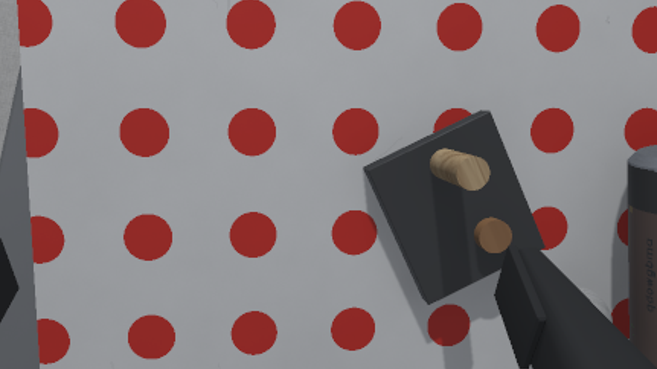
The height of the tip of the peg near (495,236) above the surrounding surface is 0.007 meters.
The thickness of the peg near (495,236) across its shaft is 0.016 meters.
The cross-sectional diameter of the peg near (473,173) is 0.014 meters.
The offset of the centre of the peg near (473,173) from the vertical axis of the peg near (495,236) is 0.042 meters.
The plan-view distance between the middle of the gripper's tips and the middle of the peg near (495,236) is 0.119 meters.
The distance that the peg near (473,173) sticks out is 0.035 meters.
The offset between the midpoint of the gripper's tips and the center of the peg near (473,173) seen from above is 0.092 meters.
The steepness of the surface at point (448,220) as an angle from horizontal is 0 degrees.
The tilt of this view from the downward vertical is 12 degrees.
